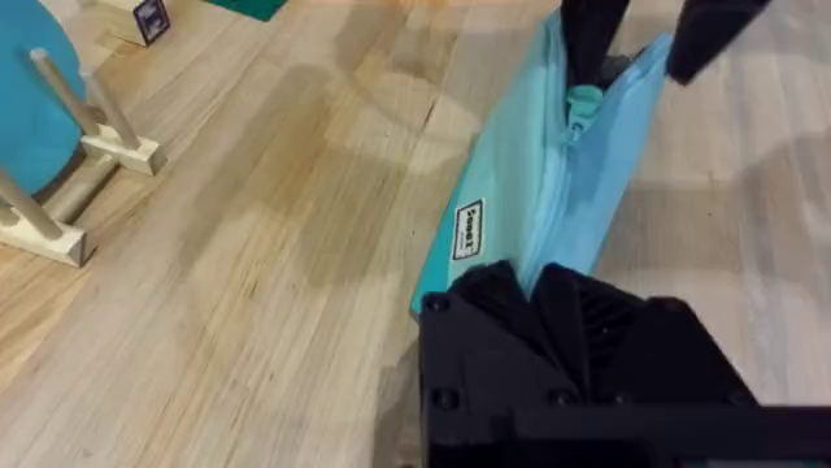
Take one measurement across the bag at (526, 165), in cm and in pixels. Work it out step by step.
True size ≈ 8.8 cm
Edge pixels: (475, 143), (616, 205)
Size in the image = sqrt((616 - 475)^2 + (205 - 143)^2) = 154 px
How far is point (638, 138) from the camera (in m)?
0.264
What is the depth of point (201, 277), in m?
0.258
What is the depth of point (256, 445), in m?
0.219
